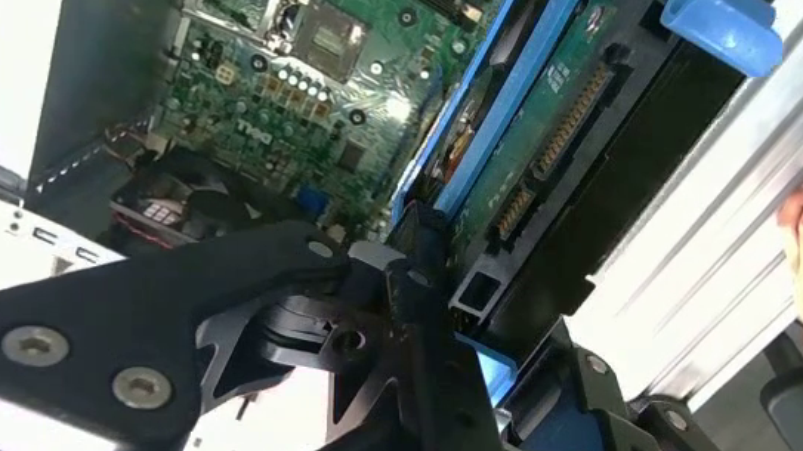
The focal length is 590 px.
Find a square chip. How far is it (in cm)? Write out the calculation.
Location: (331, 36)
Edges: (300, 26), (358, 55)
Span in pixels = sqrt((358 - 300)^2 + (55 - 26)^2) = 65 px
Real span ≈ 4.1 cm
Distance = focal length * real span / span in pixels = 590 * 4.1 / 65 = 37.2 cm
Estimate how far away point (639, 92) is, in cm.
10.5
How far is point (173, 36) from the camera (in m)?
0.386
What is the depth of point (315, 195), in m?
0.443
